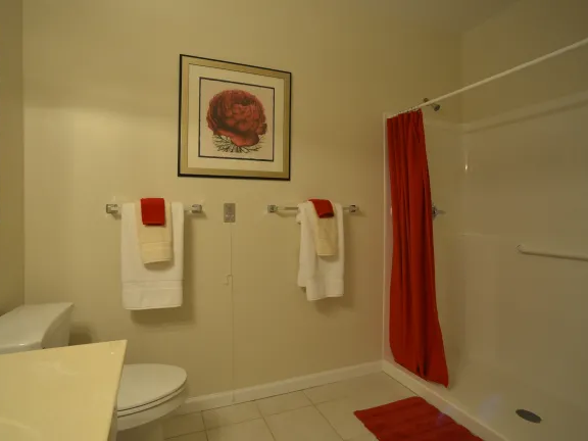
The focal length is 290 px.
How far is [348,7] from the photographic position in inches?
74.9

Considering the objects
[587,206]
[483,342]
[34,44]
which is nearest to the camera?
[34,44]

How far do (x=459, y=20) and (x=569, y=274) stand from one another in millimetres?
1812

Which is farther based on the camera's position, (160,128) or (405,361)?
(405,361)

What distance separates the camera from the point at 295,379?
185 cm

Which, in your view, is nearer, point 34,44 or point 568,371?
point 34,44

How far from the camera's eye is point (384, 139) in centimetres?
208

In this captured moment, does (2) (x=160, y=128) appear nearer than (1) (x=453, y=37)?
Yes

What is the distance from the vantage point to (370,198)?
207 cm

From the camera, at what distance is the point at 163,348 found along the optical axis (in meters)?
1.54

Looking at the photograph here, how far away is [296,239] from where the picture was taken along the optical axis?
1.84 metres

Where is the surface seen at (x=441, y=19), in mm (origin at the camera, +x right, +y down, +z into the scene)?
(1021, -1415, 2129)

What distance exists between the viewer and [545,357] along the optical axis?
1.87 meters

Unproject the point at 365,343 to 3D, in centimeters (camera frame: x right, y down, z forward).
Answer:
(49, 86, 207)

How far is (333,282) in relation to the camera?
1819 mm

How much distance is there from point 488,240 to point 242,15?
223 cm

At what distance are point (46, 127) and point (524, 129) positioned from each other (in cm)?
279

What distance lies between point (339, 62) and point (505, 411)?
2222 millimetres

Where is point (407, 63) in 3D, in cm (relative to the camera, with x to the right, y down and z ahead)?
(80, -113, 215)

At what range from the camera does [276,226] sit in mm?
1788

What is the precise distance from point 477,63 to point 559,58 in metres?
0.51

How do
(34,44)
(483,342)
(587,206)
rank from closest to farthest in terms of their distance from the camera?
1. (34,44)
2. (587,206)
3. (483,342)

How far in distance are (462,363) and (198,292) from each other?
190 centimetres
